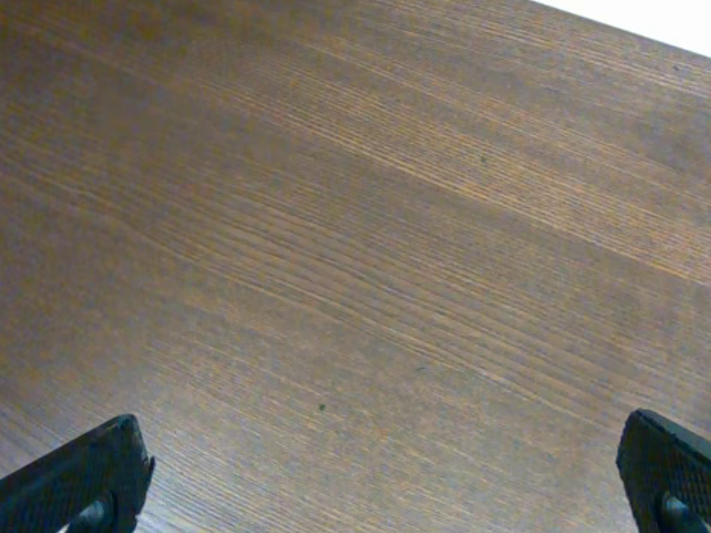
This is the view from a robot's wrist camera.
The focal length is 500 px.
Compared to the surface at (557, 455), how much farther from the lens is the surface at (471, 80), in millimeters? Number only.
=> 45
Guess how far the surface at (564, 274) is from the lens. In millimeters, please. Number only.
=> 301
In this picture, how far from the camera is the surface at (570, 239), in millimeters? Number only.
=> 305
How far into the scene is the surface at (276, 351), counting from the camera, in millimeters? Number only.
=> 315
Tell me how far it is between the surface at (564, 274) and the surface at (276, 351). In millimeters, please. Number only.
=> 186
